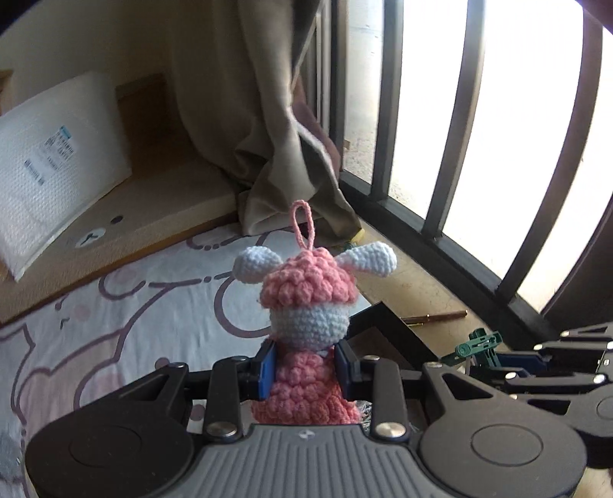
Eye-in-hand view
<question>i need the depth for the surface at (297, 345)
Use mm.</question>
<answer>About 135 millimeters from the camera.</answer>
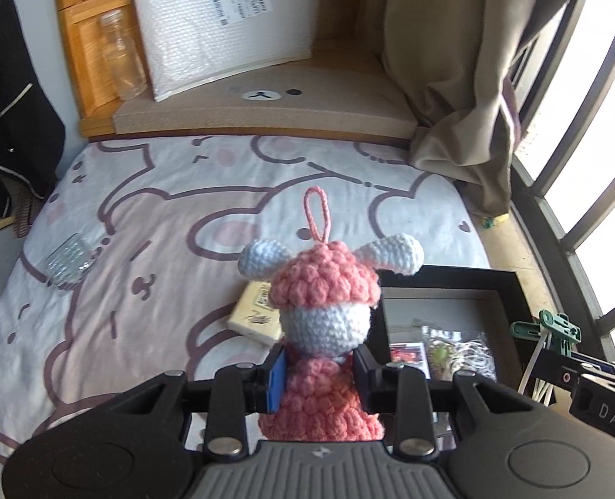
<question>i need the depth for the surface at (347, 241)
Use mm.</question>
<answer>About 425 millimeters from the camera.</answer>
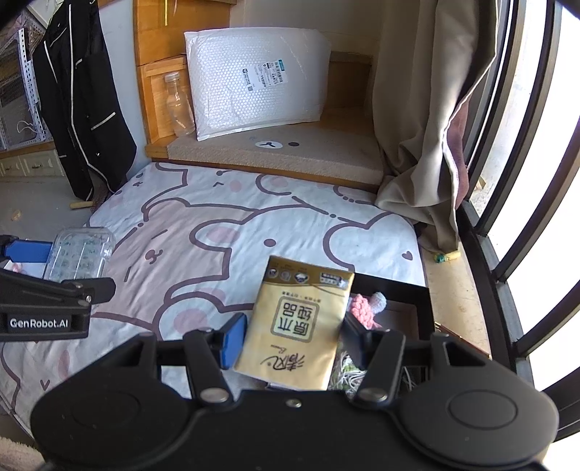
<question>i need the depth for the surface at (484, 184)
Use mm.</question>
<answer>About 564 millimeters from the camera.</answer>
